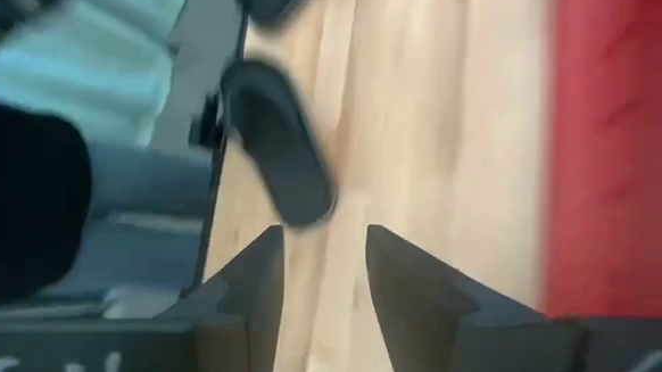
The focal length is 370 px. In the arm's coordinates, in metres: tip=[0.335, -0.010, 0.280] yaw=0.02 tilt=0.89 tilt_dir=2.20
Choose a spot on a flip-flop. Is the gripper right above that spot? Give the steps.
Flip-flop: at (274, 138)
Spot straight below the gripper: (488, 278)
Offset right in the image ≈ -0.220 m
Offset up in the image ≈ 0.179 m
Image right, in the arm's axes = (cos(yaw), sin(yaw)) = (cos(0.02), sin(0.02)) = (1.000, 0.020)
Image up, in the arm's axes = (-sin(yaw), cos(yaw)) = (-0.020, 1.000)
Move = offset right * image right + offset up * image up = -0.220 * (1.000, 0.020) + 0.179 * (-0.020, 1.000) = (-0.224, 0.175) m
Target = tip + move = (0.335, -0.010) + (-0.224, 0.175) = (0.111, 0.165) m
Length of the move = sqrt((-0.224)^2 + 0.175^2) = 0.284 m
Lined up (within 0.02 m)? 0.284 >= 0.02, so no
